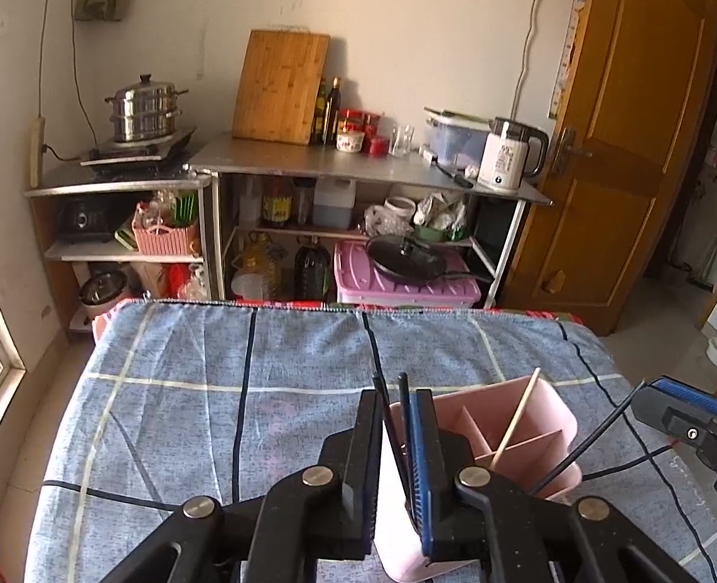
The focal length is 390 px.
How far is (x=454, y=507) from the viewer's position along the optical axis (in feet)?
0.231

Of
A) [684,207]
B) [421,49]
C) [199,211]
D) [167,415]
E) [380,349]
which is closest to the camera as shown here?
[167,415]

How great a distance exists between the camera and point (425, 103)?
1423 mm

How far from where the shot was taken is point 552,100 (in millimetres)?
1420

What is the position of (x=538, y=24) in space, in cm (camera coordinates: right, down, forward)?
(72.8, -116.0, 122.7)

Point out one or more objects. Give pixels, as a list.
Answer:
- pink utensil holder (506,446)
- black chopstick (405,413)

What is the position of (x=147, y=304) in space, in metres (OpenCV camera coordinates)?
(-0.318, 0.017, 0.518)

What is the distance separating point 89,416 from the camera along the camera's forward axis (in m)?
0.346

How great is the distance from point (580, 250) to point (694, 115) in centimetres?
90.1

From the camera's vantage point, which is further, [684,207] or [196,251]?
[684,207]

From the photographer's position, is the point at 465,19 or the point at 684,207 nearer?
the point at 465,19

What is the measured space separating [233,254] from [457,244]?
0.914 meters

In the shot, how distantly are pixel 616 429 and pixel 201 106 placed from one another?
163.4 cm

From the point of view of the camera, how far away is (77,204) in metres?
1.118

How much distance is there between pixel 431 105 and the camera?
1430mm

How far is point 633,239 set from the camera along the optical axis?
4.794 ft

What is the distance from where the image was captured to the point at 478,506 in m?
0.069

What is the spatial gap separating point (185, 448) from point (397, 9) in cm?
154.5
